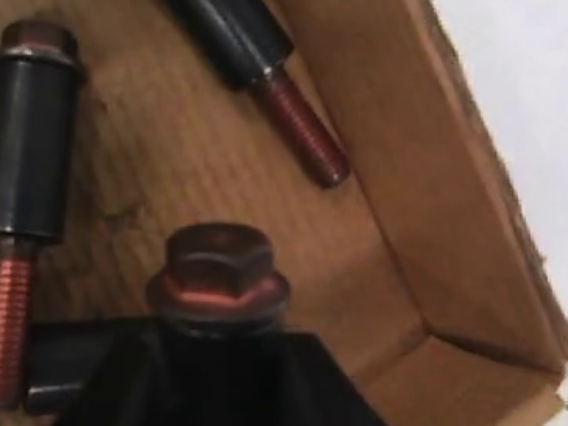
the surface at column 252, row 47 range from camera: 6.4 in
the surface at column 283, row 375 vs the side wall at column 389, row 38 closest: the surface at column 283, row 375
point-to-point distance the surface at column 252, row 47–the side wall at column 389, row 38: 1.1 in
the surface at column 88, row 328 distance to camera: 6.0 in
